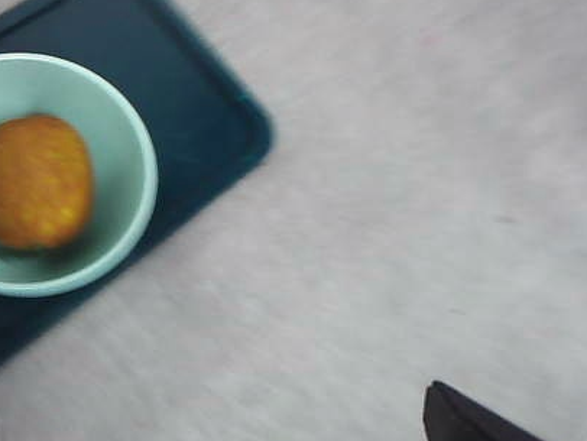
Prompt: Robot, how far forward along the gripper's axis is the dark rectangular plate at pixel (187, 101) from your fingertips, in millimeters?
Response: 307

Prompt: hmm, the orange-brown fruit... left of my hand or right?
Response: left

Prompt: distance left right from fingers to the mint-teal bowl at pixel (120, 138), in millimeters? Use signs: + is left.
Response: 48

Prompt: How far past the fingertips, in the pointing direction, is the orange-brown fruit, in millimeters?
Response: 211

Prompt: How much up or down, in tool terms, separates the jaws' aim from the dark rectangular plate, in millimeters? Count up as positive.
Response: 13

Prompt: Is the tool tip left of the dark rectangular plate? Answer yes or no.
Response: no

Prompt: How far ahead of the fingertips is the mint-teal bowl, measured along the gripper's pointing direction, in millimeters?
Response: 237

